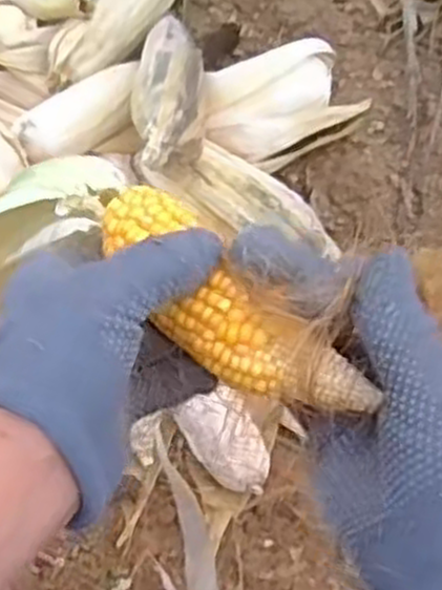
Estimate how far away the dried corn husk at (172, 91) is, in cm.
73.2
